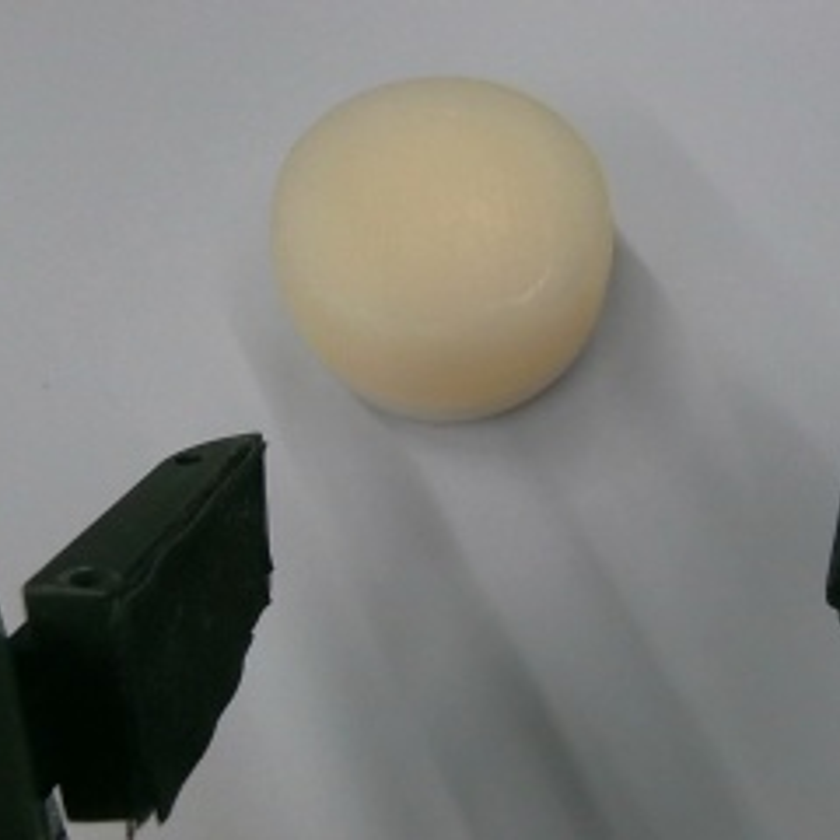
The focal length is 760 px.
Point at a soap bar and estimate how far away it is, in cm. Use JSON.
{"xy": [442, 225], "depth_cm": 13.1}
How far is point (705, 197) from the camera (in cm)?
17.7
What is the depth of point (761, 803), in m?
0.129
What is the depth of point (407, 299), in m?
0.130
